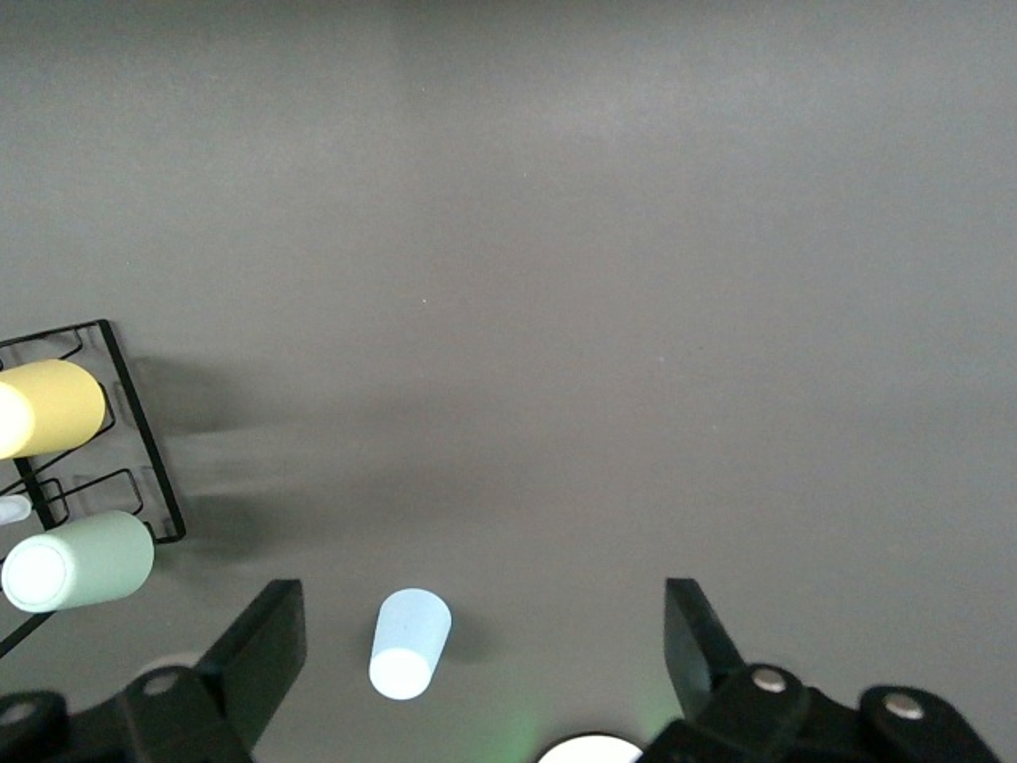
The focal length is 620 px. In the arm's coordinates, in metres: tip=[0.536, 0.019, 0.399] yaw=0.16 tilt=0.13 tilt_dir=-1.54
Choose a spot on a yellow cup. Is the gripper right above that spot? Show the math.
Yellow cup: pixel (51, 398)
Spot straight below the gripper: (504, 340)
Offset right in the image ≈ -0.337 m
Offset up in the image ≈ -0.021 m
Image right, in the arm's axes = (cos(yaw), sin(yaw)) = (cos(0.16), sin(0.16)) = (0.987, 0.159)
Image up, in the arm's axes = (-sin(yaw), cos(yaw)) = (-0.159, 0.987)
Move = offset right * image right + offset up * image up = -0.337 * (0.987, 0.159) + (-0.021) * (-0.159, 0.987) = (-0.329, -0.074) m
Target = tip + move = (0.536, 0.019) + (-0.329, -0.074) = (0.207, -0.055) m
Distance to move = sqrt((-0.329)^2 + (-0.074)^2) = 0.337 m
Lined up (within 0.02 m)? 0.337 >= 0.02, so no
